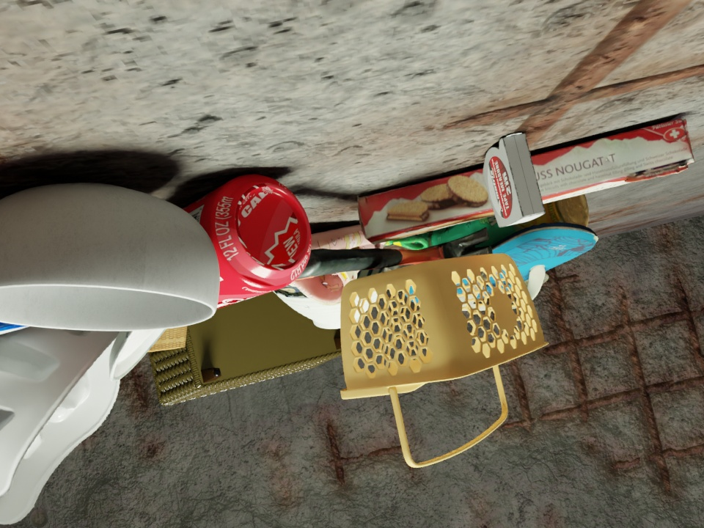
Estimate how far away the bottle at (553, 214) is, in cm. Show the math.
Edges: (405, 247), (588, 206)
Real size across the view ≈ 21.9 cm
Apparent size = √((588 − 405)² + (247 − 206)²) = 188 px
Focal length ≈ 670 px
Distance = focal length × real size ÷ apparent size = 670 × 21.9 ÷ 188 = 78.0 cm
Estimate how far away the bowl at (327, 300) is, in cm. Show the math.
Edges: (276, 290), (377, 272)
Real size across the view ≈ 14.3 cm
Apparent size = √((377 − 276)² + (290 − 272)²) = 103 px
Distance = focal length × real size ÷ apparent size = 670 × 14.3 ÷ 103 = 93.0 cm
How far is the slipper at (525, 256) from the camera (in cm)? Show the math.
Edges: (456, 246), (593, 246)
Real size across the view ≈ 15.9 cm
Apparent size = 593 − 456 = 137 px
Distance = focal length × real size ÷ apparent size = 670 × 15.9 ÷ 137 = 77.8 cm
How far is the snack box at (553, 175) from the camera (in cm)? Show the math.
Edges: (360, 220), (689, 141)
Real size across the view ≈ 29.6 cm
Apparent size = √((689 − 360)² + (220 − 141)²) = 338 px
Distance = focal length × real size ÷ apparent size = 670 × 29.6 ÷ 338 = 58.7 cm
